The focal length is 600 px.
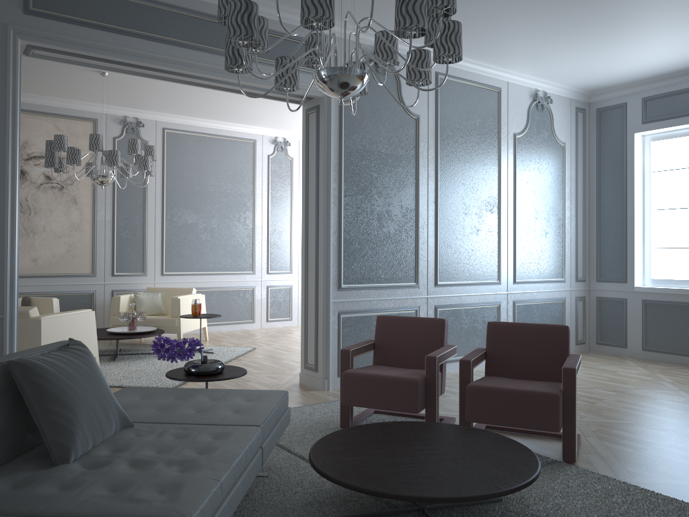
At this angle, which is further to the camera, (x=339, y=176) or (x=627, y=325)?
(x=627, y=325)

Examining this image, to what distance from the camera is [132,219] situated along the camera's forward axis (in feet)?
23.6

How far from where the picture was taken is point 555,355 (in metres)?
3.26

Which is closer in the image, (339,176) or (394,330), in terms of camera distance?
(394,330)

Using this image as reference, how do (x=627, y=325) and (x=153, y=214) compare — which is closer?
(x=627, y=325)

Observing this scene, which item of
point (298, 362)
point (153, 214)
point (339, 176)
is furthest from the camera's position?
point (153, 214)

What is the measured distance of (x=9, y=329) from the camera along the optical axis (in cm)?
326

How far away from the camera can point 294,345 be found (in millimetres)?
6635

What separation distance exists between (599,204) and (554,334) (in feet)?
11.6

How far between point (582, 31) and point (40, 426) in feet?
14.8

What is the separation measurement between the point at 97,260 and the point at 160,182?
47.6 inches

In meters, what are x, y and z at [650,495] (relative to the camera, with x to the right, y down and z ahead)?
(1.27, 1.03, 2.48)

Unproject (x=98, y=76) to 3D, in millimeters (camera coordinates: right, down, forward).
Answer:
(-2408, -1680, 5842)

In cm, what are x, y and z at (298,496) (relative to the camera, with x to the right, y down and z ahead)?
(-19, 102, 246)

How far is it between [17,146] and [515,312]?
4.34 metres

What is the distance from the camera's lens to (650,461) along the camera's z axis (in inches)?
115

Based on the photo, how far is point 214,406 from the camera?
2.50 metres

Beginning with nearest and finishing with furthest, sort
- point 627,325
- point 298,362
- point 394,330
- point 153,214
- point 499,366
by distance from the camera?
point 499,366
point 394,330
point 298,362
point 627,325
point 153,214

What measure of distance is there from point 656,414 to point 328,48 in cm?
307

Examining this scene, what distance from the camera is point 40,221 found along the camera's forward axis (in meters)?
6.62

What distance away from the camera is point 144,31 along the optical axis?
12.1ft

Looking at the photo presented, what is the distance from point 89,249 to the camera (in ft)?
22.7

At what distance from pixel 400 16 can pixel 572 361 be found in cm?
197
